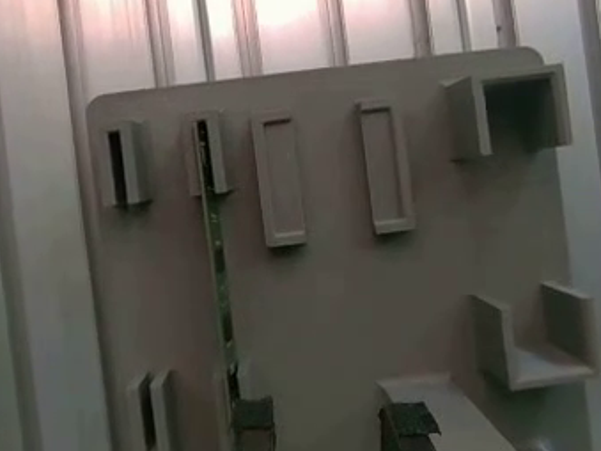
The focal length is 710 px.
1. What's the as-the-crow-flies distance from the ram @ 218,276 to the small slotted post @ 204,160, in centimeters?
5.1 centimeters
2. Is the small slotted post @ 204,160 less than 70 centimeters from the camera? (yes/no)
Yes
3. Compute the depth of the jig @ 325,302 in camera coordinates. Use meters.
0.316 meters
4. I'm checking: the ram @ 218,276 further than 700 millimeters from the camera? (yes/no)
No
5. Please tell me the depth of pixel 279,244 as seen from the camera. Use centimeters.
30.1 centimeters
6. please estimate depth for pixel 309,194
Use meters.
0.312 meters
